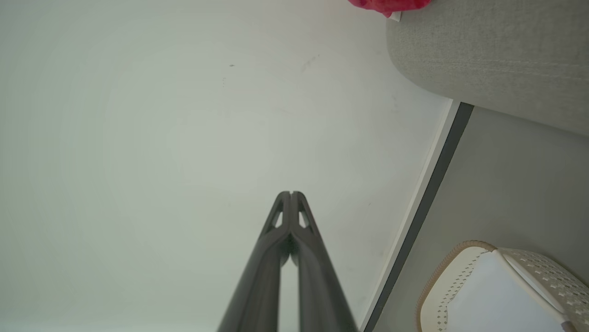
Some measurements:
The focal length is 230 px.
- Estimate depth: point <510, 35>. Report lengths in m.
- 0.152 meters from the camera.
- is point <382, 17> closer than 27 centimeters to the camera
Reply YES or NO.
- NO
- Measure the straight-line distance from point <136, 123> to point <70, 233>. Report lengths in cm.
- Around 43.8 centimeters, point to point.
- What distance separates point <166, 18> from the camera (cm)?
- Close to 43.3 centimeters.
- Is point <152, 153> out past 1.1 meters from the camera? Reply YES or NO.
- NO
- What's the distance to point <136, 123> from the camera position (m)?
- It's 0.522 meters away.
